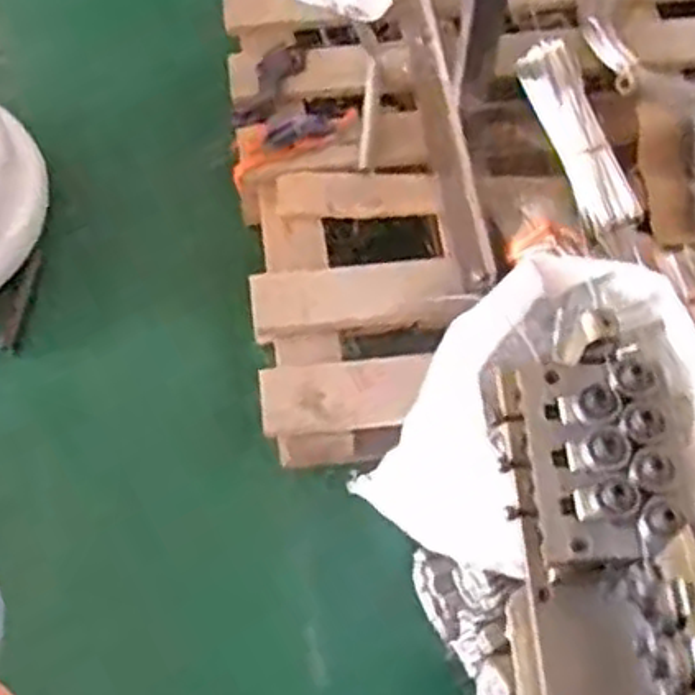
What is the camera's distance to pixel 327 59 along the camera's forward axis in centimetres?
153.4

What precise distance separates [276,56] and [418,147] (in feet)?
0.930

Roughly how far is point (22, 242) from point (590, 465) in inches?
41.24

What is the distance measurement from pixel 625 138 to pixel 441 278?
1.215 ft

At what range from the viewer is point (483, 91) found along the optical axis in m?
1.471

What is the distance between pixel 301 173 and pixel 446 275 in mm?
276

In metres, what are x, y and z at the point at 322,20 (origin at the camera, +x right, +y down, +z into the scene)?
(-0.041, -0.545, 1.588)

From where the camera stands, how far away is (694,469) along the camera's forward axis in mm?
995

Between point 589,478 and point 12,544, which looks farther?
point 12,544

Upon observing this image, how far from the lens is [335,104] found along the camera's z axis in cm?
152.0

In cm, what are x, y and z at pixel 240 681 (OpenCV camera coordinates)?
(-15.6, 48.9, 140.0)

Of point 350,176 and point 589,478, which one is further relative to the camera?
point 350,176

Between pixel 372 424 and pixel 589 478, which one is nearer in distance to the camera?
pixel 589 478

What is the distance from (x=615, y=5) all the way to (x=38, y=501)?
51.15 inches

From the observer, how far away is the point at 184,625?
58.15 inches

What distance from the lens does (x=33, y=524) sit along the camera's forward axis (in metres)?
1.631

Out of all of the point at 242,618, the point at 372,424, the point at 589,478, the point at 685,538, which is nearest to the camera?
the point at 685,538

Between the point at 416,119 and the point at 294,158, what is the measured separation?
0.201 m

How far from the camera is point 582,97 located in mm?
1454

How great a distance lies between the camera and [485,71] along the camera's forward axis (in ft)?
4.805

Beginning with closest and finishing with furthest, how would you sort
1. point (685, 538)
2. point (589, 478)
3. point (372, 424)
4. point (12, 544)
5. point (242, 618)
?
point (685, 538) → point (589, 478) → point (372, 424) → point (242, 618) → point (12, 544)

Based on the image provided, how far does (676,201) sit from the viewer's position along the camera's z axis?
140.4cm

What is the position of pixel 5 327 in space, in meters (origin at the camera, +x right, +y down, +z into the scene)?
(-0.568, -0.033, 1.594)
